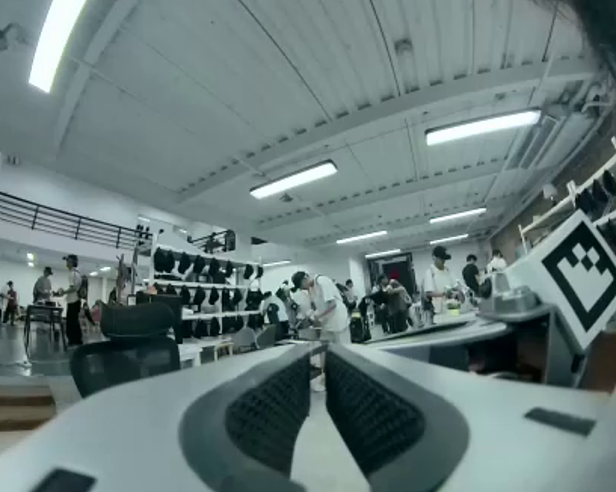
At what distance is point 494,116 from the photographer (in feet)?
5.175

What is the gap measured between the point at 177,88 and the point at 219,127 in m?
0.598

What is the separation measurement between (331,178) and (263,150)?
1.171 metres

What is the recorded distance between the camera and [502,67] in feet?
4.289

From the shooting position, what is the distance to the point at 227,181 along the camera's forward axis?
283.9cm

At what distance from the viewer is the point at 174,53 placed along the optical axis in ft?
4.064

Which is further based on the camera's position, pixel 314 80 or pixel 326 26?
pixel 314 80

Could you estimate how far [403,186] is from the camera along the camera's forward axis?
3.551 m

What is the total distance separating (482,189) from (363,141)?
295.9 centimetres

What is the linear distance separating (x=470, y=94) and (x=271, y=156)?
6.999ft

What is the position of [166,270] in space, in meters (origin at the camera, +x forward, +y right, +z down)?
(2.515, -1.702, 0.312)

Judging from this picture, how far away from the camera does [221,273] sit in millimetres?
3276

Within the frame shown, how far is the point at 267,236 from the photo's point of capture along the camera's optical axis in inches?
189.05

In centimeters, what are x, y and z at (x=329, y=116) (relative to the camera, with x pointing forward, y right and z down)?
(208.9, 21.4, -130.4)

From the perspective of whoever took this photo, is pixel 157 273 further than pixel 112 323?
Yes

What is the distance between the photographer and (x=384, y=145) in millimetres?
2546
